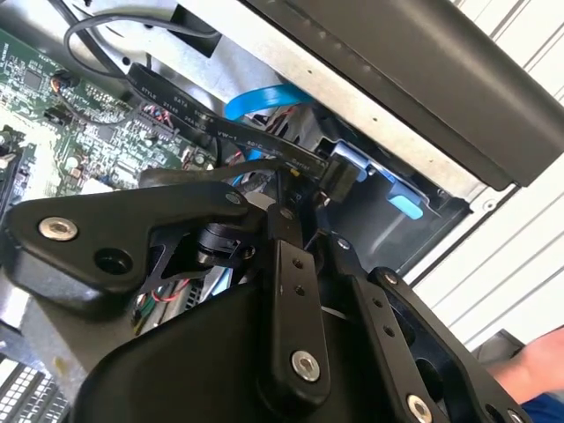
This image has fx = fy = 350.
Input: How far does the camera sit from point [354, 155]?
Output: About 138 millimetres.
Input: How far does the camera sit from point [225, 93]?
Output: About 180 millimetres.
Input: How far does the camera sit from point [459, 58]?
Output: About 111 millimetres.
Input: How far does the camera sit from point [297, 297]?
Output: About 82 millimetres.
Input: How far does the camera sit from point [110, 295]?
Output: About 65 millimetres.
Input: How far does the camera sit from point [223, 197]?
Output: About 109 millimetres.
